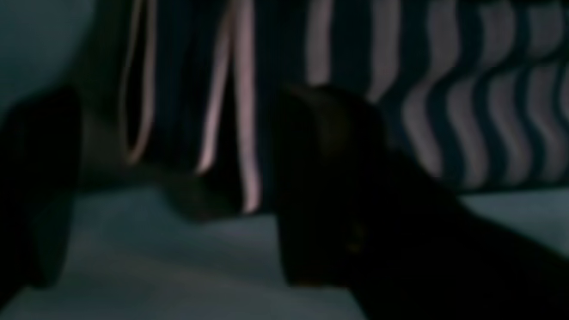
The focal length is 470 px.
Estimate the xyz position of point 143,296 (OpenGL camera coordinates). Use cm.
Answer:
(-4.1, -4.0, -13.2)

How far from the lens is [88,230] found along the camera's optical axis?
0.392ft

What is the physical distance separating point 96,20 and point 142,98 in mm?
23

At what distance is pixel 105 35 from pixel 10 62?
0.080ft

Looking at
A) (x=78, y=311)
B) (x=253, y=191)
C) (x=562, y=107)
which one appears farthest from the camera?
(x=562, y=107)

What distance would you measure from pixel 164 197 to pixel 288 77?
51mm

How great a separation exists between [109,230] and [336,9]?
3.82 inches

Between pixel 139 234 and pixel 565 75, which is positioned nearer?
pixel 139 234

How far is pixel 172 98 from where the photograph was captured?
0.12 metres

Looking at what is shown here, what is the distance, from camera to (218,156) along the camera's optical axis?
13.8 cm

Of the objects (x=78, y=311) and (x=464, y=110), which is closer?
(x=78, y=311)

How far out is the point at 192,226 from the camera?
0.450ft

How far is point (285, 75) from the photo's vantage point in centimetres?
14.3

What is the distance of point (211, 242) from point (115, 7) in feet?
0.24

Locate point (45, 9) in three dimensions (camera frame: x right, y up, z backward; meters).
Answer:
(-0.057, 0.036, -0.103)

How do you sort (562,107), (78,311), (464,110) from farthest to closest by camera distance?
(562,107) → (464,110) → (78,311)

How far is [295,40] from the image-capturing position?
14.4 centimetres

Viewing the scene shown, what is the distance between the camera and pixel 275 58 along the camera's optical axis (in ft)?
0.46

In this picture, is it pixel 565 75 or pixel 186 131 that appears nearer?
pixel 186 131

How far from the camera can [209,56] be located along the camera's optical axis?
129 mm

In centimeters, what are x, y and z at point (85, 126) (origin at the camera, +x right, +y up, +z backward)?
(-5.2, 0.9, -11.4)

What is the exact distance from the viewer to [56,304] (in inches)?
4.64
